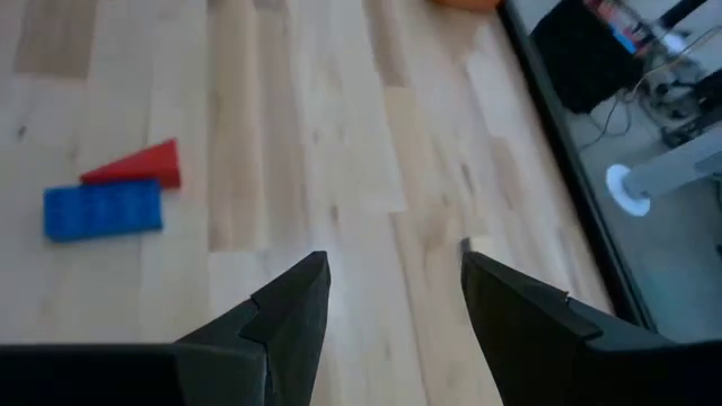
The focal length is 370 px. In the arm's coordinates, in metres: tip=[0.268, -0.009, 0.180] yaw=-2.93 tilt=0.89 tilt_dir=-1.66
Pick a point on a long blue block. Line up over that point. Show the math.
Long blue block: at (98, 210)
Where the gripper would land: (291, 341)
Gap right in the picture ≈ -0.138 m
Gap up in the picture ≈ 0.071 m
Picture right, in the arm's axes = (cos(yaw), sin(yaw)) = (cos(-2.93), sin(-2.93)) = (-0.978, -0.210)
Picture up, in the arm's axes = (-sin(yaw), cos(yaw)) = (0.210, -0.978)
Move = gap right × picture right + gap up × picture up = -0.138 × (-0.978, -0.210) + 0.071 × (0.210, -0.978) = (0.150, -0.040) m
Goal = tip + move = (0.268, -0.009) + (0.150, -0.040) = (0.418, -0.049) m
Distance to move = √(0.150² + (-0.040)²) = 0.155 m
Lined up before the move (within 0.02 m)? 0.155 ≥ 0.02, so no
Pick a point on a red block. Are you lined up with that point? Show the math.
Red block: at (151, 164)
Where the gripper would land: (291, 341)
Gap right in the picture ≈ -0.114 m
Gap up in the picture ≈ 0.106 m
Picture right, in the arm's axes = (cos(yaw), sin(yaw)) = (cos(-2.93), sin(-2.93)) = (-0.978, -0.210)
Picture up, in the arm's axes = (-sin(yaw), cos(yaw)) = (0.210, -0.978)
Move = gap right × picture right + gap up × picture up = -0.114 × (-0.978, -0.210) + 0.106 × (0.210, -0.978) = (0.134, -0.080) m
Goal = tip + move = (0.268, -0.009) + (0.134, -0.080) = (0.402, -0.089) m
Distance to move = √(0.134² + (-0.080)²) = 0.156 m
Lined up (within 0.02 m)? 0.156 ≥ 0.02, so no
